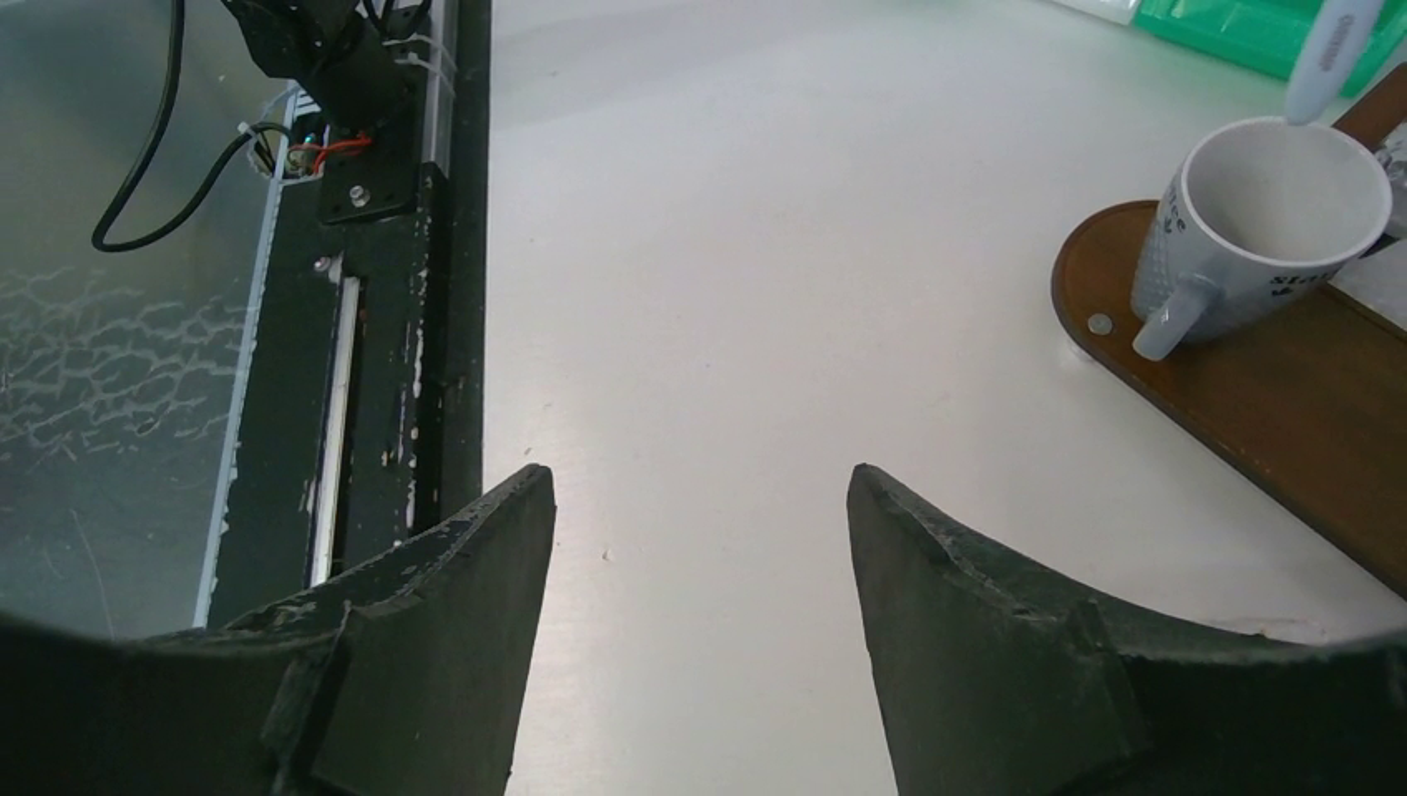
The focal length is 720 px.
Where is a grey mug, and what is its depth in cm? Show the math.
Position in the image: (1260, 208)
Opposite edges: (1195, 146), (1283, 303)
Size in the image = sqrt((1283 - 1195)^2 + (303 - 146)^2) = 180 px
Physical size: about 7.0 cm
Depth = focal length * physical size / size in the image = 720 * 7.0 / 180 = 28.0 cm
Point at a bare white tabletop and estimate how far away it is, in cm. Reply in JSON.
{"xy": [749, 249], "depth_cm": 43.0}
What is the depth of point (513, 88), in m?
0.521
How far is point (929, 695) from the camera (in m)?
0.097
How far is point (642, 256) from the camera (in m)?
0.442
